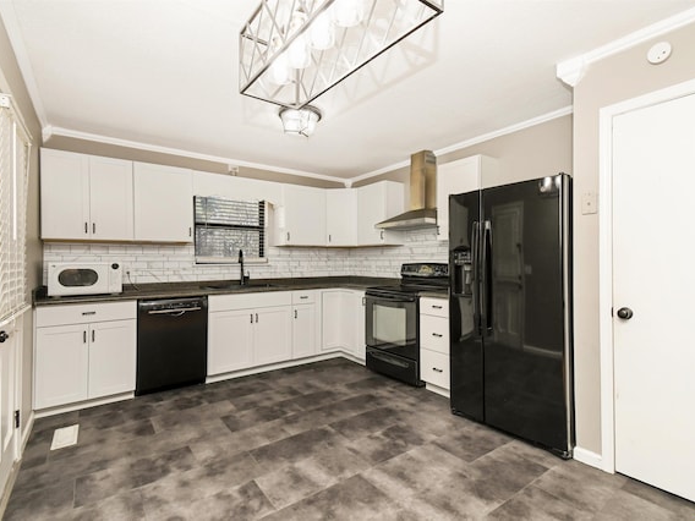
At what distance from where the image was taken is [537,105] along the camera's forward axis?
2.97 m

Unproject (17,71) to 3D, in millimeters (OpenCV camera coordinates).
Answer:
(-2025, -1159, 2195)

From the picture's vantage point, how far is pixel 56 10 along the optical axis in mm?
1792

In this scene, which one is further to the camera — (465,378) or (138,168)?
(138,168)

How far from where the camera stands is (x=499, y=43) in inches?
83.7

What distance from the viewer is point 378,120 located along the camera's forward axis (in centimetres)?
322

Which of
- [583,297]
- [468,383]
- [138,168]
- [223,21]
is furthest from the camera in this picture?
[138,168]

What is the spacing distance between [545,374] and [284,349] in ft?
8.71

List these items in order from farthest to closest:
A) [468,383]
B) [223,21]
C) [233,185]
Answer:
[233,185]
[468,383]
[223,21]

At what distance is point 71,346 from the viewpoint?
2915 mm

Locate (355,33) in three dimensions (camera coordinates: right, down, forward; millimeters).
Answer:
(40, -1220, 1975)

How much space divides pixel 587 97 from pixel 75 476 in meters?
3.77

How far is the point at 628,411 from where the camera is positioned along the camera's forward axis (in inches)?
84.0

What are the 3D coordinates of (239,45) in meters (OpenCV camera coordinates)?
(-0.58, -1.14, 1.94)

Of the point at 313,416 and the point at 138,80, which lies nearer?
the point at 138,80

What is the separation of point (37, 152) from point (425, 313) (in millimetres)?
3636

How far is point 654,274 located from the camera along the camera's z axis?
2039 mm

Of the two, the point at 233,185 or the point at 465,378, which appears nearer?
the point at 465,378

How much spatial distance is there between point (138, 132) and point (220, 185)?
0.93 meters

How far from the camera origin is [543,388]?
95.2 inches

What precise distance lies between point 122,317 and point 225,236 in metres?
1.50

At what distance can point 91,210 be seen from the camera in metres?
3.28

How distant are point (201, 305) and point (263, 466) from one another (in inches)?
71.0
